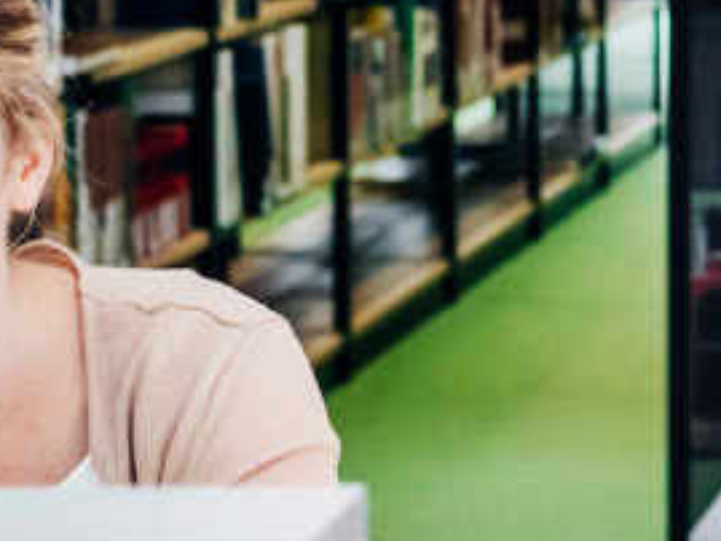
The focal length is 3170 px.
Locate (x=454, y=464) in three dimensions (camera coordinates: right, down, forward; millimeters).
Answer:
(150, 310, 5096)

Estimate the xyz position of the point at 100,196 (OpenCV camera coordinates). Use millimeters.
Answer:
(-395, -115, 5032)

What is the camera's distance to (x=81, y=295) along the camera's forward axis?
1.80 meters

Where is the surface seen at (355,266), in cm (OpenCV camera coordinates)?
(-1, -1, 657)

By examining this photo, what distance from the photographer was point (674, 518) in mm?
4061

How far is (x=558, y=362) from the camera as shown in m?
5.93

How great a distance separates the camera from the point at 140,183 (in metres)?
5.33

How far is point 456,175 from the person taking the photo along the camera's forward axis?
7312 mm

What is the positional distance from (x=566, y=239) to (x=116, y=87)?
2.32 meters

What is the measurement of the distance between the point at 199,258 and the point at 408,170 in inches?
73.1

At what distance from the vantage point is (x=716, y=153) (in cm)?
397

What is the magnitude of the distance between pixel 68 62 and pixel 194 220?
30.2 inches

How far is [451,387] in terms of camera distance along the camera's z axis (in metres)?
5.77

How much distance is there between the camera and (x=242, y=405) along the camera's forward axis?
1.76 m

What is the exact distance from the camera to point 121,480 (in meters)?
1.76
